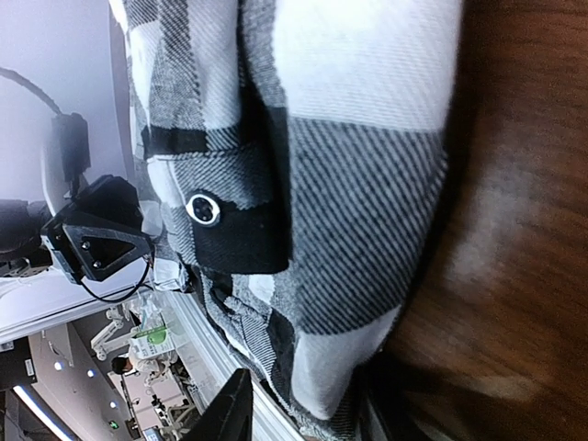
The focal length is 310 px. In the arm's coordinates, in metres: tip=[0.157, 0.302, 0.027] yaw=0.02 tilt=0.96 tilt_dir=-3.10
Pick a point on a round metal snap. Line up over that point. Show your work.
Round metal snap: pixel (202, 209)
Going straight down, the gripper lands at: (303, 385)
Offset right in the picture ≈ -0.035 m
Offset up in the picture ≈ 0.054 m
Picture right, in the arm's axes = (cos(yaw), sin(yaw)) = (cos(0.02), sin(0.02)) = (1.000, 0.020)
Picture up, in the arm's axes = (-sin(yaw), cos(yaw)) = (-0.020, 1.000)
Move = offset right × picture right + offset up × picture up = -0.035 × (1.000, 0.020) + 0.054 × (-0.020, 1.000) = (-0.036, 0.053) m
New position = tip + move = (0.157, 0.302) + (-0.036, 0.053) = (0.121, 0.355) m
Length of the move = √((-0.036)² + 0.053²) = 0.064 m
Lined up before moving (within 0.02 m)? 0.064 ≥ 0.02, so no
